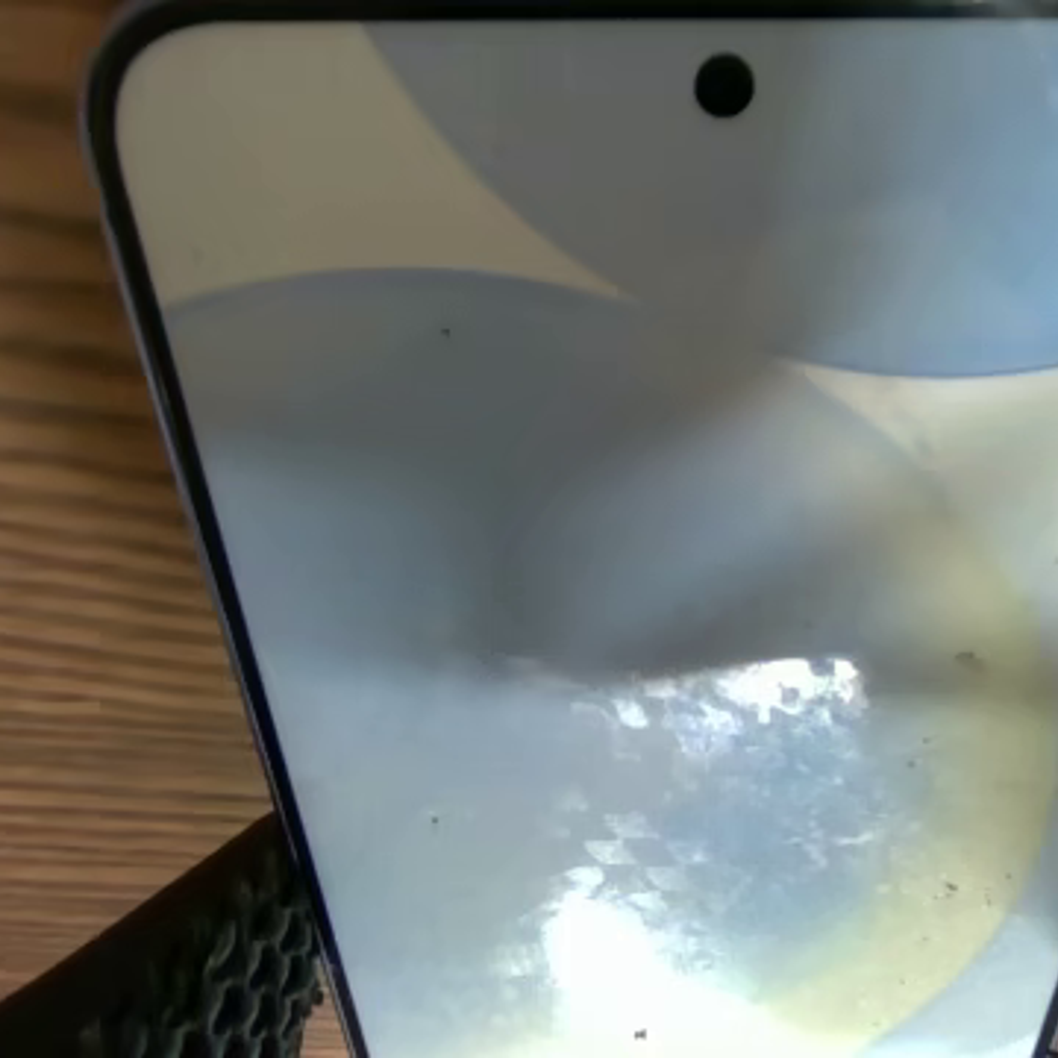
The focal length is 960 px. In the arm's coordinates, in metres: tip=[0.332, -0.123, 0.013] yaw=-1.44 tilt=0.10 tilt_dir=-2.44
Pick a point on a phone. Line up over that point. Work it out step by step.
Phone: pixel (718, 333)
Spot straight below the gripper: (656, 869)
Gap right in the picture ≈ 0.003 m
Gap up in the picture ≈ 0.056 m
Picture right, in the arm's axes = (cos(yaw), sin(yaw)) = (cos(-1.44), sin(-1.44)) = (0.130, -0.991)
Picture up, in the arm's axes = (-sin(yaw), cos(yaw)) = (0.991, 0.130)
Move = gap right × picture right + gap up × picture up = 0.003 × (0.130, -0.991) + 0.056 × (0.991, 0.130) = (0.056, 0.004) m
Goal = tip + move = (0.332, -0.123) + (0.056, 0.004) = (0.388, -0.119) m
Distance to move = √(0.056² + 0.004²) = 0.056 m
Lined up before the move (within 0.02 m)? 0.056 ≥ 0.02, so no
